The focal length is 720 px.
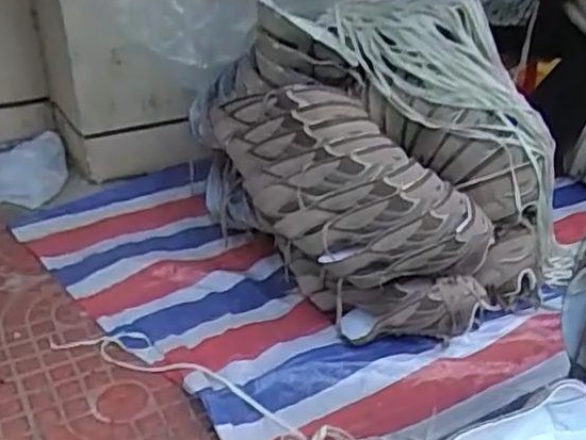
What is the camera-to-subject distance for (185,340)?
1.200 metres

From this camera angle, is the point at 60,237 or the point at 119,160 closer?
the point at 60,237

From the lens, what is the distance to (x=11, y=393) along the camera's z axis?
1.119m

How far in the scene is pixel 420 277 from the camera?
3.672 feet

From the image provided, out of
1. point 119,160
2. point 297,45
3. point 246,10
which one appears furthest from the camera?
point 119,160

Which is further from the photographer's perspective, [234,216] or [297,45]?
[234,216]

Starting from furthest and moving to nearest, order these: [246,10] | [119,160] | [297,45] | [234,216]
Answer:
[119,160], [234,216], [246,10], [297,45]

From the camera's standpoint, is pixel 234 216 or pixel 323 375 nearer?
pixel 323 375

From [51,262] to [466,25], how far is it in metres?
0.868

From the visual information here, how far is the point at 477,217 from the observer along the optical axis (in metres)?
1.071

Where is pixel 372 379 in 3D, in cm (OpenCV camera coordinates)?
(12.3, 24.8, 110.8)

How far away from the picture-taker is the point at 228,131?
47.52 inches

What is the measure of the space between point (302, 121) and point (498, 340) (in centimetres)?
48.5

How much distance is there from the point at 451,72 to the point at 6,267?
35.05 inches

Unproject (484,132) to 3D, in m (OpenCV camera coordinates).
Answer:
(0.299, -0.137, 1.116)

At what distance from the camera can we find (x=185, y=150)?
5.159 feet

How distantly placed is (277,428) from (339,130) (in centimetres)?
44.2

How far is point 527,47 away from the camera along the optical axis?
1549 millimetres

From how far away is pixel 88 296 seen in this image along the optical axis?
1.331m

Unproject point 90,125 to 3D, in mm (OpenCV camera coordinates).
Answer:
(-423, -198, 1575)

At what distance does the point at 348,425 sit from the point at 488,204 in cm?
40.8

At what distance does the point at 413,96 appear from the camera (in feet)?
3.776

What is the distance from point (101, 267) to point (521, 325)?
0.779 metres
